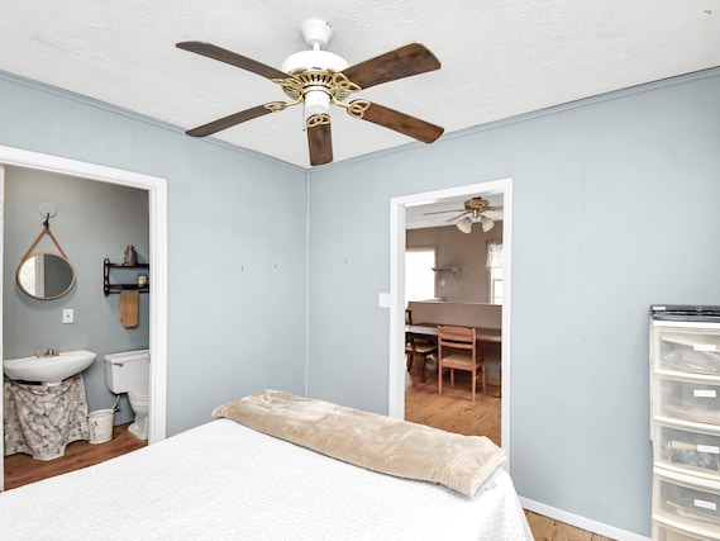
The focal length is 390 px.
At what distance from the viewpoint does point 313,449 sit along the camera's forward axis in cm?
179

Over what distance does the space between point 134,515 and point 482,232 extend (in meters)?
6.70

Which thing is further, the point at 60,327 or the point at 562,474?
the point at 60,327

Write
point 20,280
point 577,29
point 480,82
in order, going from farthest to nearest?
point 20,280 → point 480,82 → point 577,29

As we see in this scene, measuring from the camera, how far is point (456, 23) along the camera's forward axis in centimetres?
157

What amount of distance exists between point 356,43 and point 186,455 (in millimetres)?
1965

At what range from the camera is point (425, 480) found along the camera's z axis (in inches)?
59.7

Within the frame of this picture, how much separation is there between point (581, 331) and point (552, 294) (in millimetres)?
259

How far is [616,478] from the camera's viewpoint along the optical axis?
7.05 ft

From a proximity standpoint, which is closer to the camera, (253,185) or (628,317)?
(628,317)

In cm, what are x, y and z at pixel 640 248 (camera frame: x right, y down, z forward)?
(151, -12, 212)

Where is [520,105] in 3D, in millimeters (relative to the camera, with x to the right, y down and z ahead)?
(959, -983, 2331)

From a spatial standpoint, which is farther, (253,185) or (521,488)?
(253,185)

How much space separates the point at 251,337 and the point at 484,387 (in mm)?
2913

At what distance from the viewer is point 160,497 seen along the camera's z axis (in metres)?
1.40

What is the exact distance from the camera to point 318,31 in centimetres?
153

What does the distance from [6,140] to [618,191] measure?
327cm

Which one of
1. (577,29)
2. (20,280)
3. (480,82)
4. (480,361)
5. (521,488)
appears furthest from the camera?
(480,361)

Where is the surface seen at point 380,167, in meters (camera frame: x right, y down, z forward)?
(0.16, -0.84, 3.16)

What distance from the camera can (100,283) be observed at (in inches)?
134

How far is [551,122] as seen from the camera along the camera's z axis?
7.84 ft

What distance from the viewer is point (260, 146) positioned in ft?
9.87

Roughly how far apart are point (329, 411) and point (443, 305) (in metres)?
4.09
